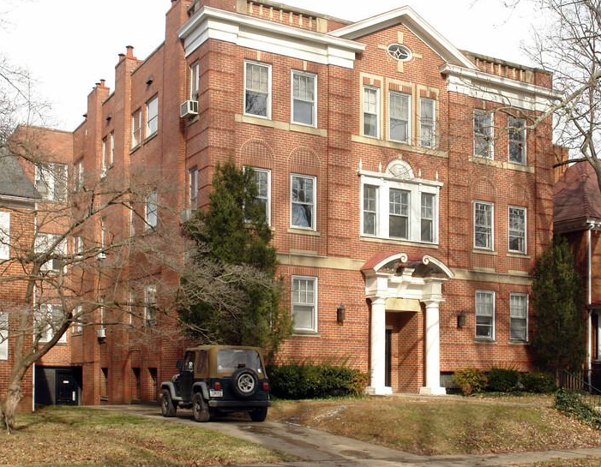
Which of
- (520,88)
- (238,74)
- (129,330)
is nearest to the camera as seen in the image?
(129,330)

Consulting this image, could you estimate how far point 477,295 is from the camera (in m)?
30.8

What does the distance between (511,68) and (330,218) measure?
10097 mm

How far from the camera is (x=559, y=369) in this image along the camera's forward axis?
102 feet

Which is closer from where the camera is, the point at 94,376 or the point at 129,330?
the point at 129,330

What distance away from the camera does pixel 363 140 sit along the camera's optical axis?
2865cm

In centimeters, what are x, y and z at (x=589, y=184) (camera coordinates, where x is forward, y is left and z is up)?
(3748, -1293, 218)

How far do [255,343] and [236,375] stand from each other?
402cm

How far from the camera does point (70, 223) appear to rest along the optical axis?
787 inches

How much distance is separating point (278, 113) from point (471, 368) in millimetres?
10985

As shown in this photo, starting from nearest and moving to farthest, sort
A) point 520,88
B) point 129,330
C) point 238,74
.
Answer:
1. point 129,330
2. point 238,74
3. point 520,88

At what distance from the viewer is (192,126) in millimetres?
27271

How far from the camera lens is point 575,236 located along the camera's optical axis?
34.7m

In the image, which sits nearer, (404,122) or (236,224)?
(236,224)

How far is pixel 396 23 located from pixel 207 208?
9915 millimetres

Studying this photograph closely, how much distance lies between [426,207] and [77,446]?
17285mm

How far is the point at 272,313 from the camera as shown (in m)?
24.6

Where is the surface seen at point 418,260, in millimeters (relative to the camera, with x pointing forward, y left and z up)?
(29207, -4069, -912)

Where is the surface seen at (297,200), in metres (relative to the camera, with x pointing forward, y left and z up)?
(27.39, 0.11, 1.05)

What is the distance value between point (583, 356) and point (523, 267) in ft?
13.0

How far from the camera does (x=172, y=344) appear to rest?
85.6 feet

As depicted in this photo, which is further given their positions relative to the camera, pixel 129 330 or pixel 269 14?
pixel 269 14

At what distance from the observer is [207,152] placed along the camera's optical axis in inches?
1012
